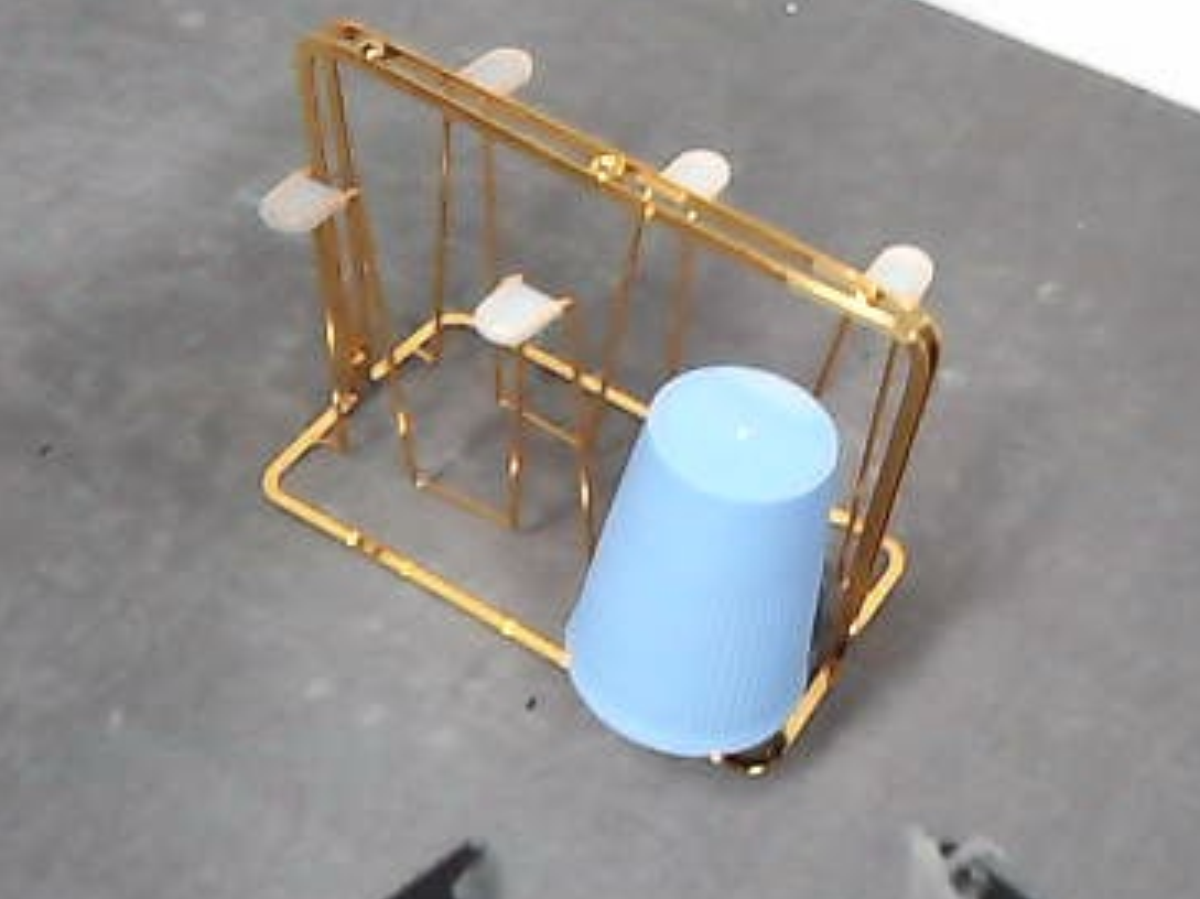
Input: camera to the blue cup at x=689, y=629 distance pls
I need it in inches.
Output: 16.6 inches
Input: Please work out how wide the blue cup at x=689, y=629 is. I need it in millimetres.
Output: 64 millimetres
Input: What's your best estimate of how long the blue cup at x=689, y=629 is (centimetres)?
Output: 11.8 centimetres
